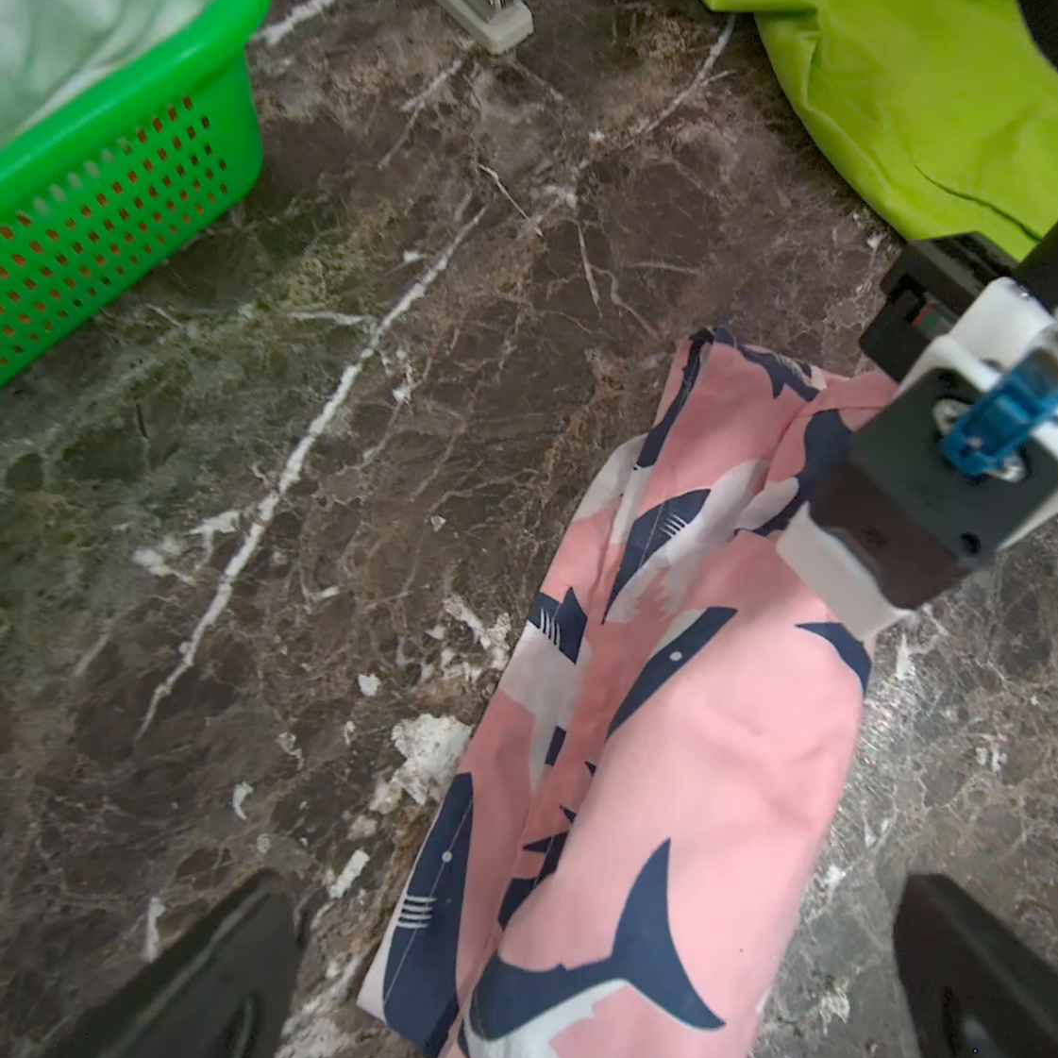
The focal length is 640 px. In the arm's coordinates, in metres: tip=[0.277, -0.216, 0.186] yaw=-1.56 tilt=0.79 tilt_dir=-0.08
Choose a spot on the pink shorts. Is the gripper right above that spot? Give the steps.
Pink shorts: at (655, 765)
Where the gripper would land: (573, 836)
Offset right in the picture ~ 0.024 m
Offset up in the picture ~ 0.019 m
Picture right, in the arm's axes = (cos(yaw), sin(yaw)) = (cos(-1.56), sin(-1.56)) = (0.011, -1.000)
Picture up, in the arm's axes = (-sin(yaw), cos(yaw)) = (1.000, 0.011)
Move = offset right * picture right + offset up * picture up = 0.024 * (0.011, -1.000) + 0.019 * (1.000, 0.011) = (0.019, -0.024) m
Goal = tip + move = (0.277, -0.216) + (0.019, -0.024) = (0.296, -0.240) m
Length of the move = sqrt(0.019**2 + (-0.024)**2) = 0.031 m
Lined up (within 0.02 m)? 0.031 >= 0.02, so no
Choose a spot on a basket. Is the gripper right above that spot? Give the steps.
Basket: at (7, 228)
Where the gripper would land: (573, 836)
Offset right in the picture ~ -0.200 m
Offset up in the picture ~ 0.185 m
Picture right, in the arm's axes = (cos(yaw), sin(yaw)) = (cos(-1.56), sin(-1.56)) = (0.011, -1.000)
Picture up, in the arm's axes = (-sin(yaw), cos(yaw)) = (1.000, 0.011)
Move = offset right * picture right + offset up * picture up = -0.200 * (0.011, -1.000) + 0.185 * (1.000, 0.011) = (0.183, 0.202) m
Goal = tip + move = (0.277, -0.216) + (0.183, 0.202) = (0.460, -0.014) m
Length of the move = sqrt(0.183**2 + 0.202**2) = 0.273 m
Lined up (within 0.02 m)? 0.273 >= 0.02, so no
